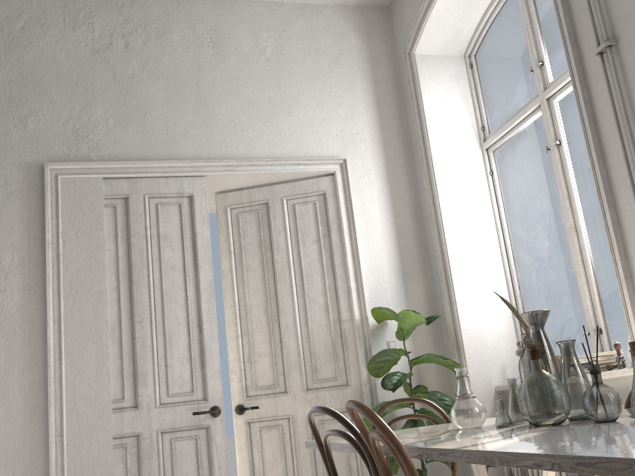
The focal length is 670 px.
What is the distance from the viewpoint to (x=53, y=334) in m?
4.69

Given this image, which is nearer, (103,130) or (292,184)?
(103,130)

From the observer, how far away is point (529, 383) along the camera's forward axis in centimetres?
205

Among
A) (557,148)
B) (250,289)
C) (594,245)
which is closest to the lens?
(594,245)

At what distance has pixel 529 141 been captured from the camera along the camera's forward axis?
5.01 metres

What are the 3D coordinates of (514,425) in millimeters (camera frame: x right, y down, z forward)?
(667, 635, 2261)

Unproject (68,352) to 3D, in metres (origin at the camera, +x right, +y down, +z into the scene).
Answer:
(-1.77, 0.81, 4.70)

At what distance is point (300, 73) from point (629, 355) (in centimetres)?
346

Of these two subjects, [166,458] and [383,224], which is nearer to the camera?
[166,458]

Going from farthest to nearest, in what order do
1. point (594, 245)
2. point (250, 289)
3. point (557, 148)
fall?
point (250, 289)
point (557, 148)
point (594, 245)

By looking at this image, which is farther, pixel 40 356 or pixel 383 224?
pixel 383 224

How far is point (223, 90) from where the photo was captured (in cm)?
555

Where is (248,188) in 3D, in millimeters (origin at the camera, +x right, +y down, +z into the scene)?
(-588, -422, 5716)

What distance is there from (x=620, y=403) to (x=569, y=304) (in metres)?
2.87

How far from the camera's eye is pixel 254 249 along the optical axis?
18.3 feet

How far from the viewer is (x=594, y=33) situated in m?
3.46

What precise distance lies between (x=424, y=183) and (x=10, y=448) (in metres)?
3.68

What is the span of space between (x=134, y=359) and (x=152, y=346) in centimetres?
16

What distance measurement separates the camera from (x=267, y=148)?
18.1ft

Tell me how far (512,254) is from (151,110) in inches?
122

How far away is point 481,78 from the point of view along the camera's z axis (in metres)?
5.63

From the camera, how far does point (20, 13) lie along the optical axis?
209 inches

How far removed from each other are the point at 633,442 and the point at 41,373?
4.25m
